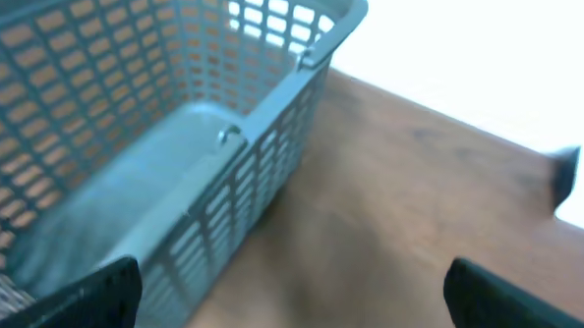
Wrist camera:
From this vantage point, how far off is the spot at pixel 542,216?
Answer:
509 mm.
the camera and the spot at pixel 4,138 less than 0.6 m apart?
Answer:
Yes.
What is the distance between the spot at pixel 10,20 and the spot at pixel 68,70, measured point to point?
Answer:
69 mm.
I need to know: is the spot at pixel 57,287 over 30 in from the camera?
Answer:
No.
